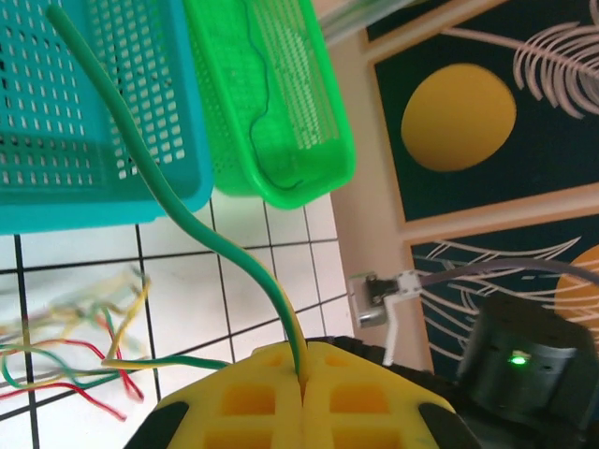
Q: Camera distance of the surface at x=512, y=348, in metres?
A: 0.217
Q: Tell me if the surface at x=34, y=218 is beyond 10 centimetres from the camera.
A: Yep.
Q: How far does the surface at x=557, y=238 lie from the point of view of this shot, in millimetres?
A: 541
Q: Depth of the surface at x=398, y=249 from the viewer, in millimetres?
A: 679
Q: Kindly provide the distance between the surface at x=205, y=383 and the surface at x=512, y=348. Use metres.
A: 0.209
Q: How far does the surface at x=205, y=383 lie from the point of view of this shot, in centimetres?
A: 7.2
